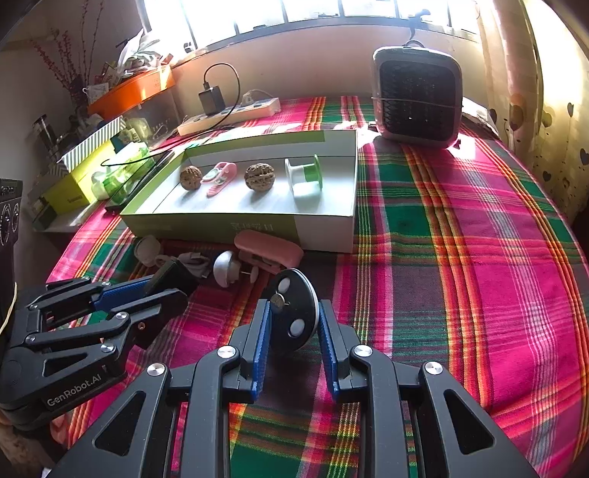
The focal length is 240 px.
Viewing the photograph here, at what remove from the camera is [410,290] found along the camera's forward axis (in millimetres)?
137

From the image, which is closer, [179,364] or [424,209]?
[179,364]

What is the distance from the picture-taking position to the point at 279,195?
0.747 feet

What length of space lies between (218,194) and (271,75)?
46.4cm

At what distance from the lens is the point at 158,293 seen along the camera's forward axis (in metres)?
0.125

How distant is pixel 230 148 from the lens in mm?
286

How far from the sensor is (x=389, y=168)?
23.6 cm

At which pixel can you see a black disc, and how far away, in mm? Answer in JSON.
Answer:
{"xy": [293, 316], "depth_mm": 114}

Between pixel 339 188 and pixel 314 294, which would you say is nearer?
pixel 314 294

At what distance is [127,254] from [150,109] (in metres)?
0.520

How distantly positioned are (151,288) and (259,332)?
92mm

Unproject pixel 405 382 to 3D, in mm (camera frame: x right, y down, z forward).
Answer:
(38, 48, 62)

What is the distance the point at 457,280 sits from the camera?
134 mm

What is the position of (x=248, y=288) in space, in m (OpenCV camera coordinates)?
(-0.032, 0.035, 0.161)

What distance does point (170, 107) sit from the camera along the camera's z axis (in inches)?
22.28

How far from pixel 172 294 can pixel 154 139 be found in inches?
24.00

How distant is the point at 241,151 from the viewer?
0.937ft

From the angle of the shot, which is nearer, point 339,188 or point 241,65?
point 339,188
